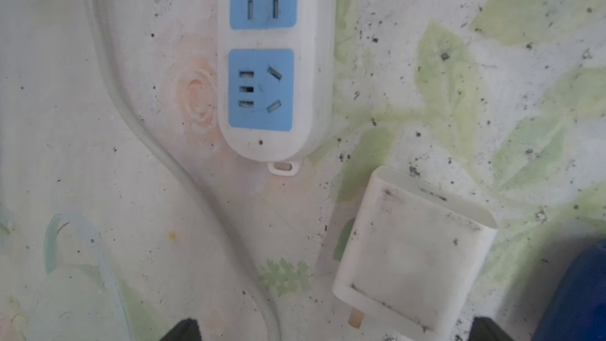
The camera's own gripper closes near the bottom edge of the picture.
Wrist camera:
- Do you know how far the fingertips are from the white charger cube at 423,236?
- It measures 5.5 centimeters.
